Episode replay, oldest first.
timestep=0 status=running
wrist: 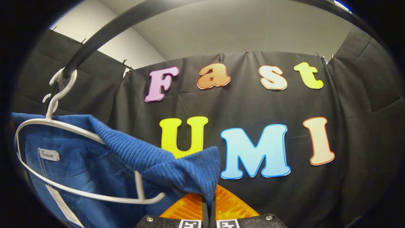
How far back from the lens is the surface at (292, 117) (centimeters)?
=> Approx. 60.4 centimeters
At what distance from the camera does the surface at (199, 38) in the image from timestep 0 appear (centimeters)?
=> Approx. 211.2 centimeters
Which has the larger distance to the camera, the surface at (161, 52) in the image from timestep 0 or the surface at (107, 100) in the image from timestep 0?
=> The surface at (161, 52) in the image from timestep 0
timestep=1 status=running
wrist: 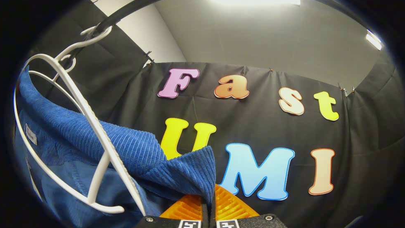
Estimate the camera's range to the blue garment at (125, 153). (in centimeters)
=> Approx. 10.6 centimeters
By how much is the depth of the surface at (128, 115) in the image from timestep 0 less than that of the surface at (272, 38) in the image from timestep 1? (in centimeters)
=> 69.4 centimeters
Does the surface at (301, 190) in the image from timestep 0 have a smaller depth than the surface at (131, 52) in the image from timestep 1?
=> Yes
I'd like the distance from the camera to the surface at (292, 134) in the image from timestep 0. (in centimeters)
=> Approx. 56.9 centimeters
